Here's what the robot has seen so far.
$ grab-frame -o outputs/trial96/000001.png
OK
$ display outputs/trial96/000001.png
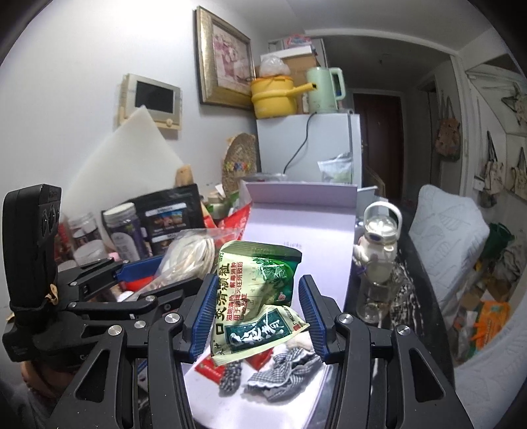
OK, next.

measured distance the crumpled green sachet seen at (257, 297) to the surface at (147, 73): 26.9 in
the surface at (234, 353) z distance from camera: 3.6 in
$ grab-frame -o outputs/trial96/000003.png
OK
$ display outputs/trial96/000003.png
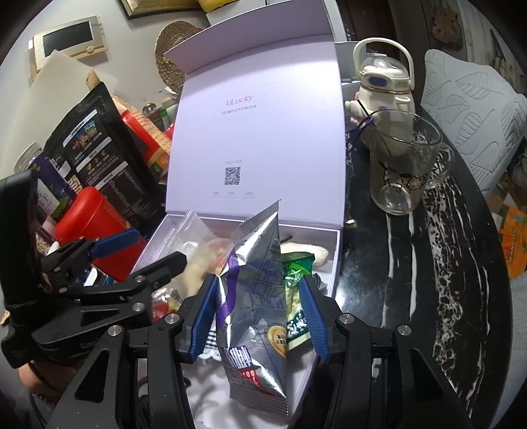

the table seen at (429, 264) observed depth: 6.4 in
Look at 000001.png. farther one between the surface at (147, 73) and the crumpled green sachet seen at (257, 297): the surface at (147, 73)
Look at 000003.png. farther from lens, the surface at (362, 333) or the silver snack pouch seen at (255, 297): the silver snack pouch seen at (255, 297)
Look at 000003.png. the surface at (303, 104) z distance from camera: 6.6 in
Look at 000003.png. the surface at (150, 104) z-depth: 18.1 in
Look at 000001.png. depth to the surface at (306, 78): 33.8 in
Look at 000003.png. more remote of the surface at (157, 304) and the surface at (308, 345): the surface at (157, 304)
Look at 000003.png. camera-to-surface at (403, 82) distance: 6.8 in
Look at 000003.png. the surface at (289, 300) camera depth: 5.5 in
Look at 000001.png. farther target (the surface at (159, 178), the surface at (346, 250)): the surface at (159, 178)
